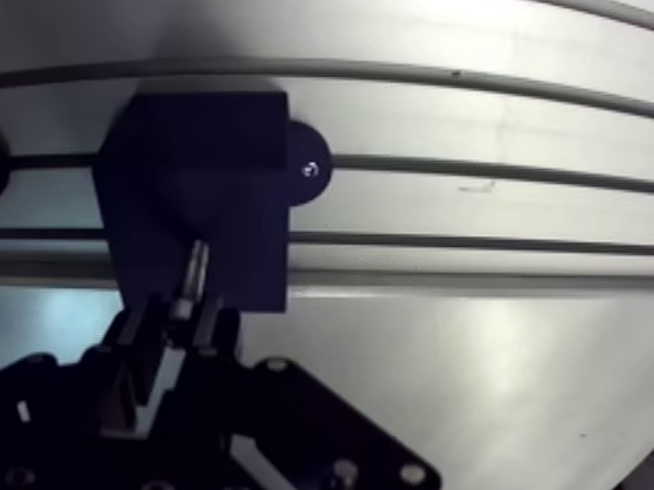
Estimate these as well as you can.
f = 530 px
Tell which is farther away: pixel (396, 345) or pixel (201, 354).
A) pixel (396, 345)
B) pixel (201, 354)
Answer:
A)
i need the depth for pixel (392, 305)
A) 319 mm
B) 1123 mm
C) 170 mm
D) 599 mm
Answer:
A)
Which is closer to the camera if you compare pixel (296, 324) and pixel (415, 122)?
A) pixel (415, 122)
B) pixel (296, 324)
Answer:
A)
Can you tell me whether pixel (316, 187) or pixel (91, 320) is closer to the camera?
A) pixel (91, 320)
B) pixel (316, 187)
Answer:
B)
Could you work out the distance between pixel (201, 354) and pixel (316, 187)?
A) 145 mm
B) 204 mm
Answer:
A)
